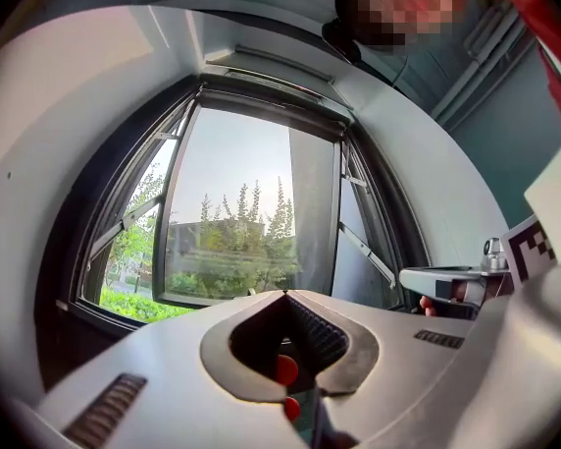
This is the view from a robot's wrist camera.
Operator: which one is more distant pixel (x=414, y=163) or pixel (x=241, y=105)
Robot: Pixel (x=241, y=105)
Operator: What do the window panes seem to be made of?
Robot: Clear glass
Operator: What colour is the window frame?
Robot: The window frame is dark, close to black.
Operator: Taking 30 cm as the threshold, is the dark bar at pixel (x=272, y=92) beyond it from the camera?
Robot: Yes
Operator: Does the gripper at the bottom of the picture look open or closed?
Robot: There is a gap between its jaws, so it looks at least partly open.
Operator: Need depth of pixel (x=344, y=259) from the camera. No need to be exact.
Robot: 55 cm
